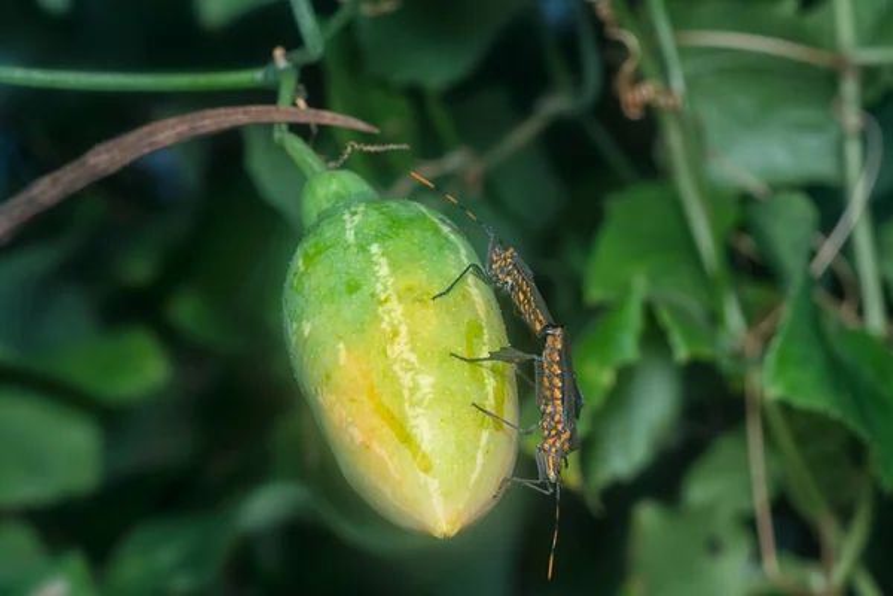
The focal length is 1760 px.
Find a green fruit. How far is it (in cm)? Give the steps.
Location: (401, 356)
Edge pixels: (338, 172), (457, 529)
Size in the image = √((457 - 338)² + (529 - 172)²) = 376 px
Real size ≈ 4.7 cm
Depth = focal length × real size / size in the image = 1760 × 4.7 / 376 = 22.0 cm
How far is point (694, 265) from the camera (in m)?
0.32
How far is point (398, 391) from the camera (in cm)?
21.6
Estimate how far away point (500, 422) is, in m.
0.22
